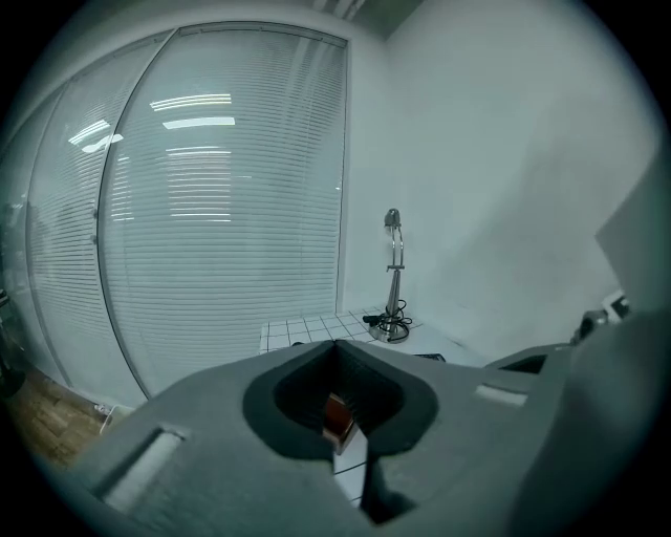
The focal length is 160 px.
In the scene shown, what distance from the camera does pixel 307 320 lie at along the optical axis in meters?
0.62

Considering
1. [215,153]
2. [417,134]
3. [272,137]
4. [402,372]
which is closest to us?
[402,372]

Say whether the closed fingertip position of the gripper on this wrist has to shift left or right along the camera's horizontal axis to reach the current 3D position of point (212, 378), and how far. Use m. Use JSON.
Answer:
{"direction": "left", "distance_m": 0.061}

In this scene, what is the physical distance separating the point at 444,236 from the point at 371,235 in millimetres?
297

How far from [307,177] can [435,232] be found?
0.55 metres

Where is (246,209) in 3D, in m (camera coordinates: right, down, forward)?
(-0.322, -0.207, 0.514)

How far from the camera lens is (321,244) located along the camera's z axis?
64.5 centimetres

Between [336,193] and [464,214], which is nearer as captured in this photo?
[464,214]

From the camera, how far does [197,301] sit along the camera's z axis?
48.7 cm

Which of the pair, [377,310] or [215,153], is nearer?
[215,153]

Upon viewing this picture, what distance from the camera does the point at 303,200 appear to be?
59.0cm

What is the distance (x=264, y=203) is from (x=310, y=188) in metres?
0.19

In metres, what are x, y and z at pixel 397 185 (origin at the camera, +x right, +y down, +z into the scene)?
(0.304, -0.397, 0.696)

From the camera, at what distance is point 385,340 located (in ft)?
1.61

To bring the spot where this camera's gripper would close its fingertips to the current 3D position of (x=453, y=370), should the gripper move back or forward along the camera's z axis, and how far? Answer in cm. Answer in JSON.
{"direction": "back", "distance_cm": 5.4}

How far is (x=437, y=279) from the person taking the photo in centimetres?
55.1

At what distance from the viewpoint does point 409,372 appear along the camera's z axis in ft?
0.20

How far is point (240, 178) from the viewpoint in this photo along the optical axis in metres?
0.48

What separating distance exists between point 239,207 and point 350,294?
1.872 feet

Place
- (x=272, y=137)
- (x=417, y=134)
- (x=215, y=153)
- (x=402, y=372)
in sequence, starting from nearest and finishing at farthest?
(x=402, y=372)
(x=215, y=153)
(x=272, y=137)
(x=417, y=134)

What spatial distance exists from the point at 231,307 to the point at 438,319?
810 mm

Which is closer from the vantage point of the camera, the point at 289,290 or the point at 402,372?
the point at 402,372

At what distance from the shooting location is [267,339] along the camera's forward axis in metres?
0.48

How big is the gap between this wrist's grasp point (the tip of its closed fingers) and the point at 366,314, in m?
0.61

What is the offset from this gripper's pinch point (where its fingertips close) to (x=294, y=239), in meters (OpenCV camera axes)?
(-0.170, -0.157, 0.492)

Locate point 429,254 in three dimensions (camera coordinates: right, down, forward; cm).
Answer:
(38.0, -4.8, 58.8)

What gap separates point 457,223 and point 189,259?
0.97 metres
